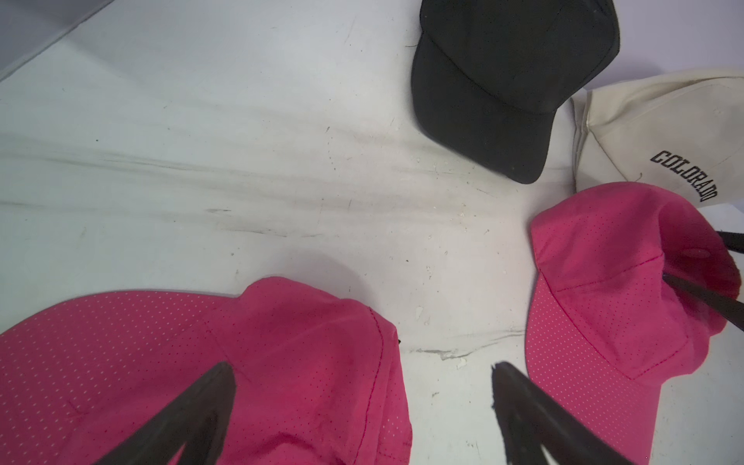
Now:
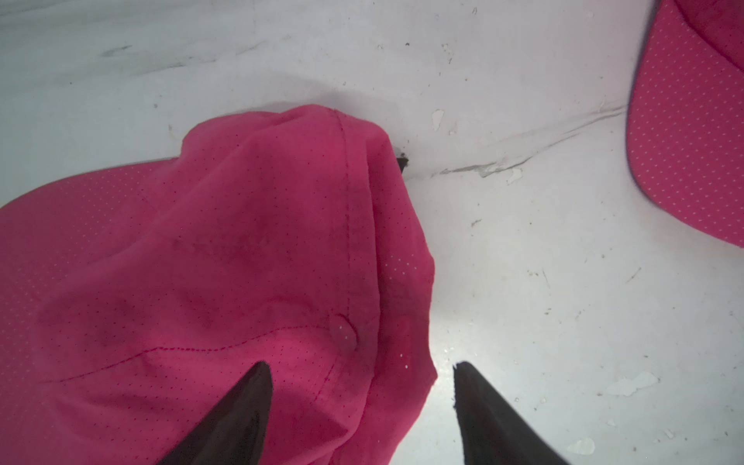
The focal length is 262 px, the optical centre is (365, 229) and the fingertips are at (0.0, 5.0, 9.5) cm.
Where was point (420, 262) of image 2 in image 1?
[404, 429]
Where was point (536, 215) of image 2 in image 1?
[473, 396]
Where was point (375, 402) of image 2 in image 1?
out of view
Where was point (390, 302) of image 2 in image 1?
[380, 458]
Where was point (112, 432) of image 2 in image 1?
out of view
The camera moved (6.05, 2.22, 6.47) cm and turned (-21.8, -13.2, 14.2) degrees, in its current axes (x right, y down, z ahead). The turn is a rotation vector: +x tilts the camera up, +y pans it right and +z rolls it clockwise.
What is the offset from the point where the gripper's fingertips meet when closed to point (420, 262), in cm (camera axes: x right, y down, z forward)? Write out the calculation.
Match in image 1: (404, 429)
Lens distortion: small
Corrected for the turn = (404, 429) rotated by (21.8, 13.2, -14.2) degrees = (489, 291)
Disparity in x = 489 - 420 = 69 px
Pixels from centre = 489 - 365 = 124 px
Depth = (focal length × move right - pixels from centre × move ahead) / disparity = (262 × 6.05 - 124 × 6.47) / 69 = (1585.1 - 802.28) / 69 = 782.82 / 69 = 11.3 cm
Right of the camera = (x - centre x) × depth / focal length = (420 - 365) × 11.3 / 262 = 2.4 cm
Down from the camera = (y - centre y) × depth / focal length = (262 - 229) × 11.3 / 262 = 1.4 cm
From the fingertips = (right, down, depth) - fingertips = (2.4, 1.4, 11.3) - (0.0, 5.0, 9.5) = (2.4, -3.6, 1.8) cm
Would closing now pinch that exact spot? no
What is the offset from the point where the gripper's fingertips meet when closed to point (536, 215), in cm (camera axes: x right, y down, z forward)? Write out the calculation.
Match in image 1: (473, 396)
Lens distortion: small, but non-square pixels can throw off triangulation
Depth by eye ≈ 15.6 cm
Right of the camera = (x - centre x) × depth / focal length = (536 - 365) × 15.6 / 262 = 10.2 cm
Down from the camera = (y - centre y) × depth / focal length = (215 - 229) × 15.6 / 262 = -0.8 cm
From the fingertips = (right, down, depth) - fingertips = (10.2, -0.8, 15.6) - (0.0, 5.0, 9.5) = (10.2, -5.8, 6.1) cm
Would closing now pinch that exact spot? no
